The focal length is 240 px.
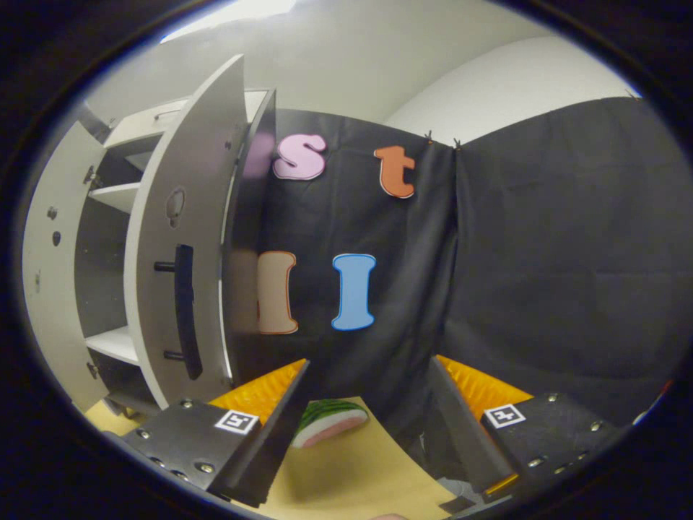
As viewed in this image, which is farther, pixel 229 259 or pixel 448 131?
pixel 448 131

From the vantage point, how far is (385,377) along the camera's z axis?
2.837ft

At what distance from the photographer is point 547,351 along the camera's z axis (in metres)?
0.465

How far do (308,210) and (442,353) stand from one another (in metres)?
0.880

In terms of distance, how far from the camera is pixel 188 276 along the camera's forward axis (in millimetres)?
180

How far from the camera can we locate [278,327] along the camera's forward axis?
2.418 ft

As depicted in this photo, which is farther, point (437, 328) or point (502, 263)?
point (437, 328)

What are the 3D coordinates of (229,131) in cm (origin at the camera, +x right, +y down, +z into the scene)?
(-21.1, -25.5, 31.1)

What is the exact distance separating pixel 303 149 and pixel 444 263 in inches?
30.84

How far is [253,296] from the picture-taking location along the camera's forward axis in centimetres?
62.5

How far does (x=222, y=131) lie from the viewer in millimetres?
280

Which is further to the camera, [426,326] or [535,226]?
[426,326]

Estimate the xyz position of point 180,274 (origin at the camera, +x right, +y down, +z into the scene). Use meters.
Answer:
(-0.151, 0.013, 0.171)

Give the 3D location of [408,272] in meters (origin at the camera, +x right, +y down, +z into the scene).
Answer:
(0.247, 0.057, 0.888)

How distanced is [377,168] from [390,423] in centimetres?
136.9

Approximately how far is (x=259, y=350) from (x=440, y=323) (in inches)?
29.30

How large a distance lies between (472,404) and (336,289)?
74.5 cm

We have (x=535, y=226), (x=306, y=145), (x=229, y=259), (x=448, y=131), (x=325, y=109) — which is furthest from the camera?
(x=325, y=109)

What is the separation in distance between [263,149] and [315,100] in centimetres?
185.6

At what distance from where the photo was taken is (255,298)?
0.653 meters

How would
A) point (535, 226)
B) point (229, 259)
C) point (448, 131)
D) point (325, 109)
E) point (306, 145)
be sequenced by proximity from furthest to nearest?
point (325, 109)
point (448, 131)
point (306, 145)
point (535, 226)
point (229, 259)

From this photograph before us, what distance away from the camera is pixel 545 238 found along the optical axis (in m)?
0.548

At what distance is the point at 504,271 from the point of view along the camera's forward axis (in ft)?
2.281
